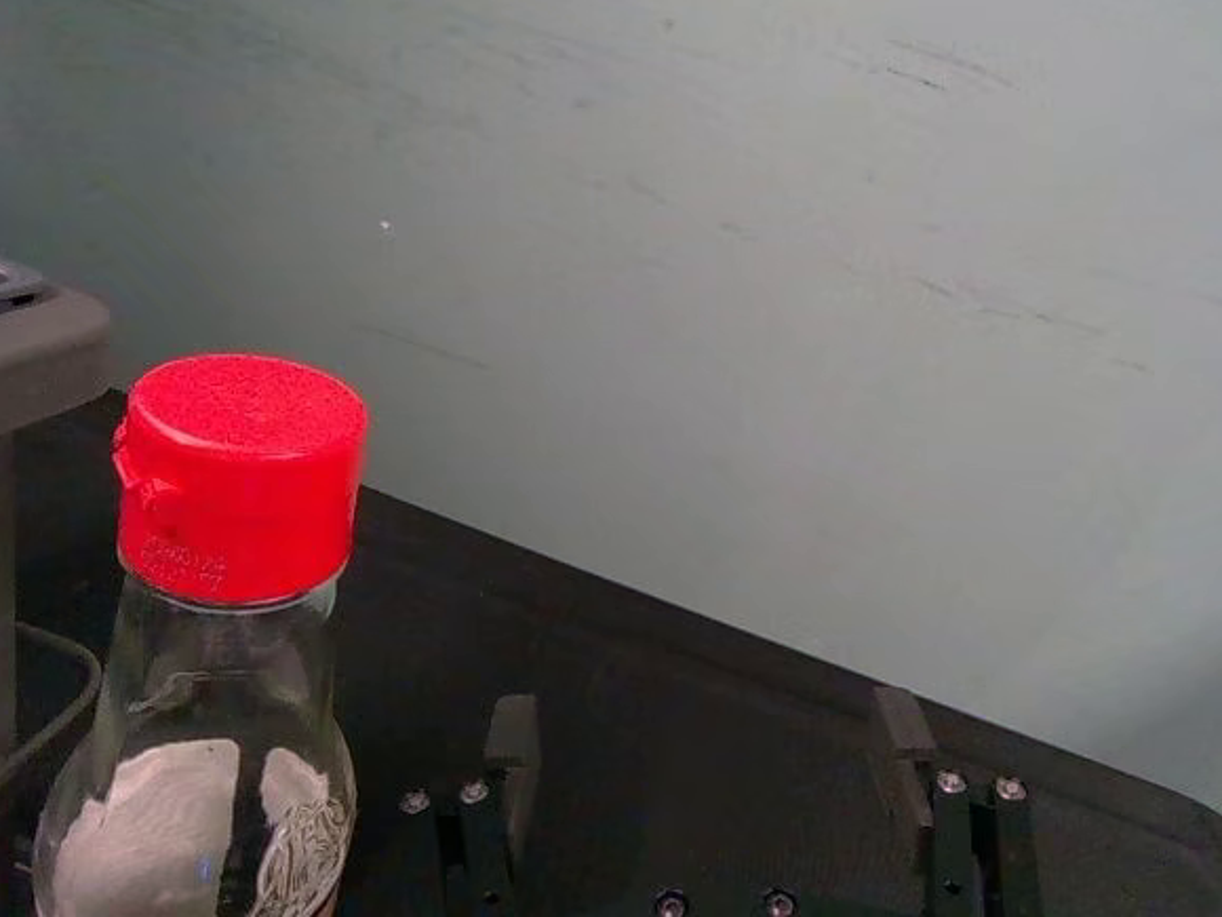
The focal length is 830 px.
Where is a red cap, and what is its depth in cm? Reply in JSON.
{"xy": [239, 447], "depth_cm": 9.7}
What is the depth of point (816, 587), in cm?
71.7
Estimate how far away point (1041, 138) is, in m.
0.561
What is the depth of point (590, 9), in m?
0.586
